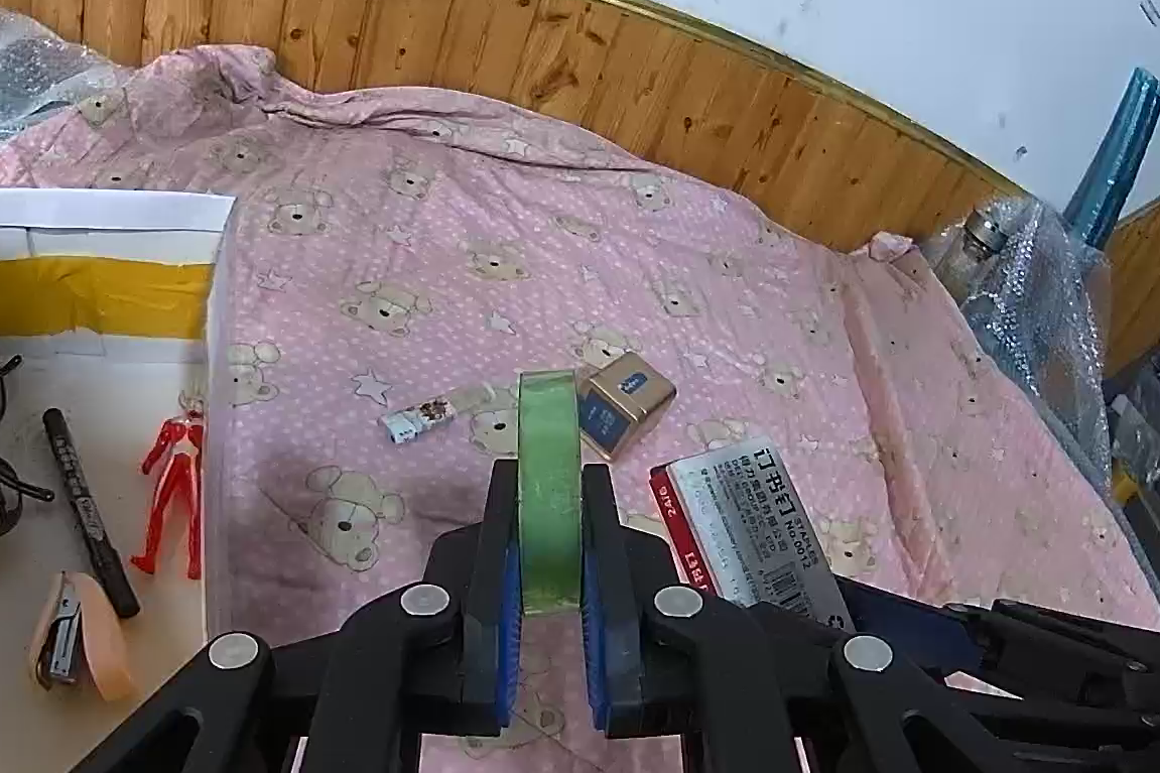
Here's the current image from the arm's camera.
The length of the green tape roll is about 4.3 centimetres.
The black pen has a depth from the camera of 22.2 centimetres.
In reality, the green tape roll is 1.0 centimetres wide.
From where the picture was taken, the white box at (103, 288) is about 29.0 centimetres away.
